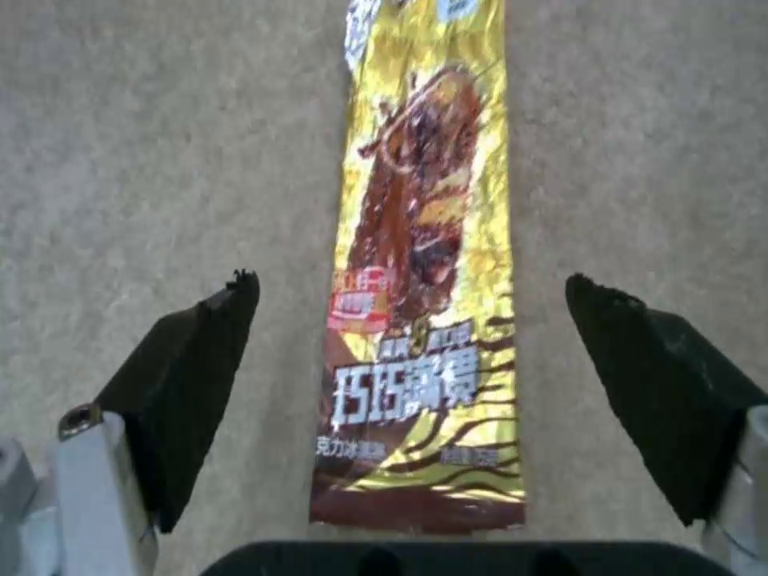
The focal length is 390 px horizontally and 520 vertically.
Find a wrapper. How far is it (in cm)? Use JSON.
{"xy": [420, 457], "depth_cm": 14.4}
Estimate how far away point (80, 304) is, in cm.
16.2
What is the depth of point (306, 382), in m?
0.16
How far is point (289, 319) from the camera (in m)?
0.17
